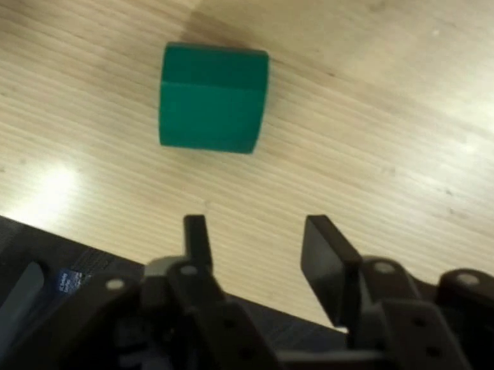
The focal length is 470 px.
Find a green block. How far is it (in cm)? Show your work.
Location: (213, 98)
Opposite edges: (159, 92), (265, 103)
Apparent size = sqrt((265 - 159)^2 + (103 - 92)^2) = 107 px
Real size ≈ 3.7 cm
Distance = focal length * real size / apparent size = 470 * 3.7 / 107 = 16.3 cm
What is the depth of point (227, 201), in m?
0.226
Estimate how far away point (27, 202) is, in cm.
23.5
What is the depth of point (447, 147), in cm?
20.5
